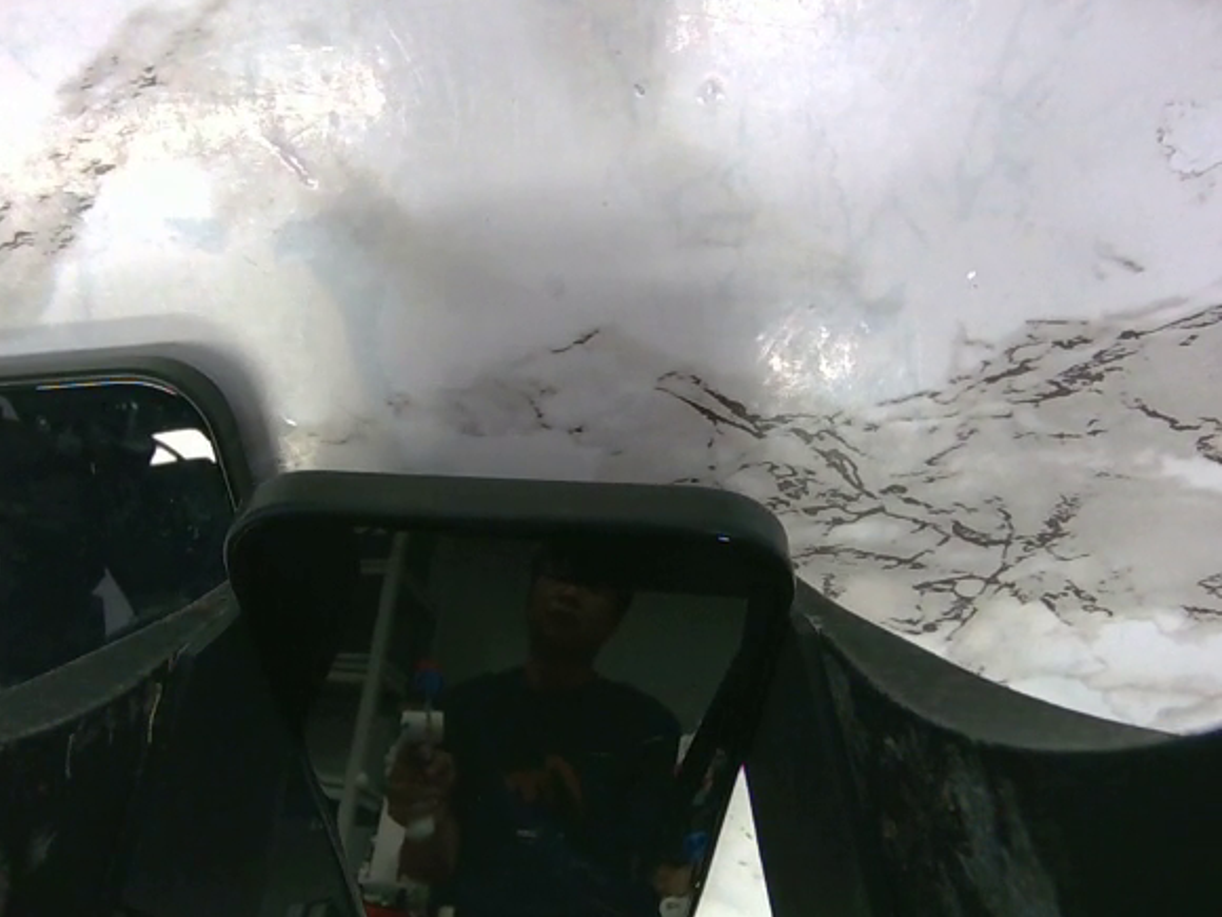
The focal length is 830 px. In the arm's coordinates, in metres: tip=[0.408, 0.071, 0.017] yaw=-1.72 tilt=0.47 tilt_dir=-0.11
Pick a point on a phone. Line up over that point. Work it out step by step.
Phone: at (529, 726)
Spot straight below the gripper: (519, 562)
Offset right in the picture ~ 0.003 m
Offset up in the picture ~ -0.011 m
Picture right, in the arm's axes = (cos(yaw), sin(yaw)) = (cos(-1.72), sin(-1.72)) = (-0.149, -0.989)
Picture up, in the arm's axes = (-sin(yaw), cos(yaw)) = (0.989, -0.149)
Move = offset right * picture right + offset up * picture up = 0.003 * (-0.149, -0.989) + (-0.011) * (0.989, -0.149) = (-0.011, -0.001) m
Target = tip + move = (0.408, 0.071) + (-0.011, -0.001) = (0.397, 0.070) m
Distance to move = sqrt((-0.011)**2 + (-0.001)**2) = 0.011 m
Lined up before the move (within 0.02 m)? 0.011 < 0.02, so yes
